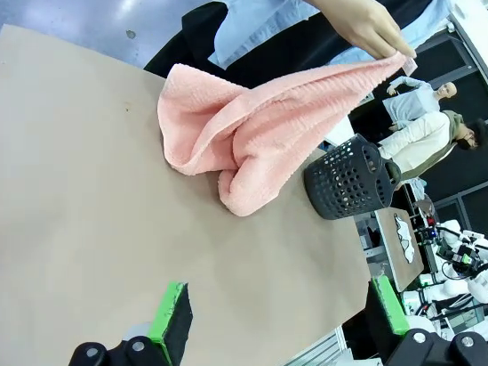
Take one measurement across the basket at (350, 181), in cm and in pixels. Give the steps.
Real size ≈ 21.0 cm
Edge pixels: (332, 149), (370, 210)
Size in the image = √((370 − 332)² + (210 − 149)²) = 72 px
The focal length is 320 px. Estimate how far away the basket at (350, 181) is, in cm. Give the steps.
Distance from the camera = focal length × real size / size in the image = 320 × 21.0 / 72 = 93.3 cm
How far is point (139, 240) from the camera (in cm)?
43.0
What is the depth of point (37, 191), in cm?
31.9
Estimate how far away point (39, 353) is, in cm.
25.3
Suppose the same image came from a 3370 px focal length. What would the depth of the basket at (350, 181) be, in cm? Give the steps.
Distance from the camera = focal length × real size / size in the image = 3370 × 21.0 / 72 = 982.9 cm
